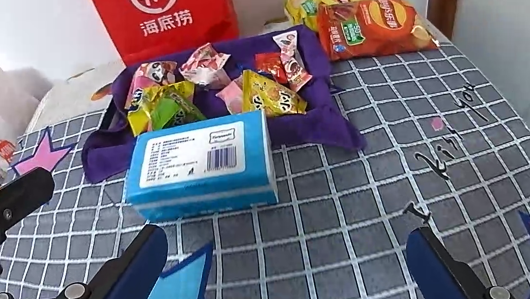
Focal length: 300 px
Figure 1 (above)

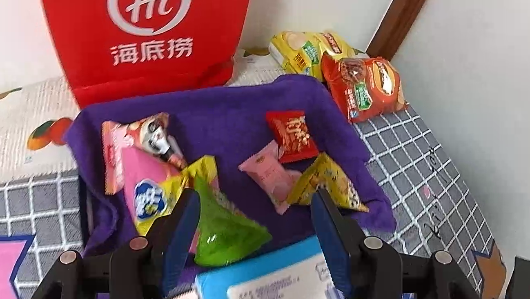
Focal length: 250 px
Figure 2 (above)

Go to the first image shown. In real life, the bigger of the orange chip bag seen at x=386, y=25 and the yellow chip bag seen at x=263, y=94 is the orange chip bag.
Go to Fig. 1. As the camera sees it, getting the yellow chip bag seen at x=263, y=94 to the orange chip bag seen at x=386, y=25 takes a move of 18.8 cm to the right, 13.1 cm up and 8.2 cm forward.
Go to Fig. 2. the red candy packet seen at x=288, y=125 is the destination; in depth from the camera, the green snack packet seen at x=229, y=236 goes farther
